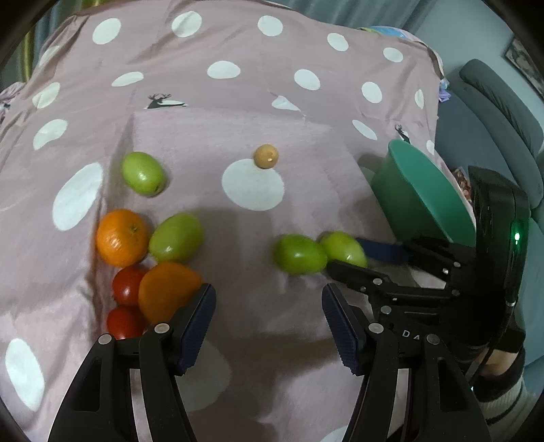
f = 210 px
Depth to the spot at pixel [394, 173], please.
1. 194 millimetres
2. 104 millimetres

1

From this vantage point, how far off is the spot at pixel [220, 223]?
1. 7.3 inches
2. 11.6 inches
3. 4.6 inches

1

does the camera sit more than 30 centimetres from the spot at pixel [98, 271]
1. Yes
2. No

2

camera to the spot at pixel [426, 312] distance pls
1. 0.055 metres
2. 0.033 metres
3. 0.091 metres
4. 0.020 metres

3

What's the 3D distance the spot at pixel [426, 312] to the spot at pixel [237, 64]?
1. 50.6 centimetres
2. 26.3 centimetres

1

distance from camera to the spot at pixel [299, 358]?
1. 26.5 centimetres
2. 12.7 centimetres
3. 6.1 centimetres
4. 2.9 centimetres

2

